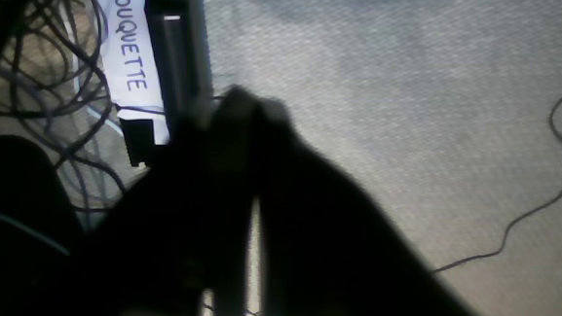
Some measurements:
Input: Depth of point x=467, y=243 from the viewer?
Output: 85.1 cm.
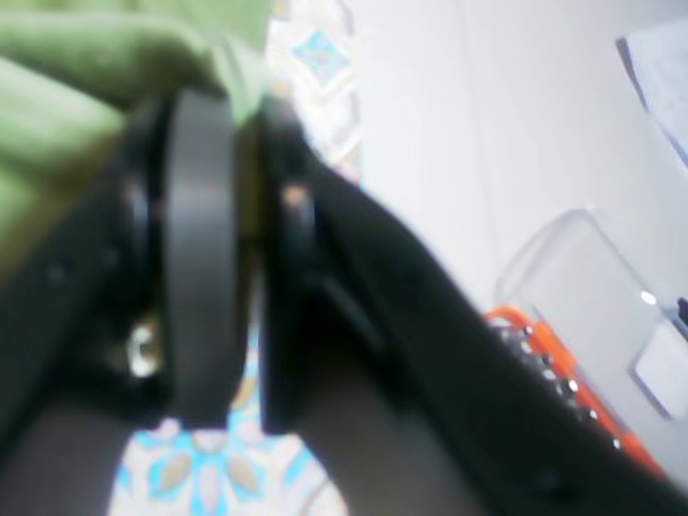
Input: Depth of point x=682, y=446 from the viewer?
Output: 45.9 cm.
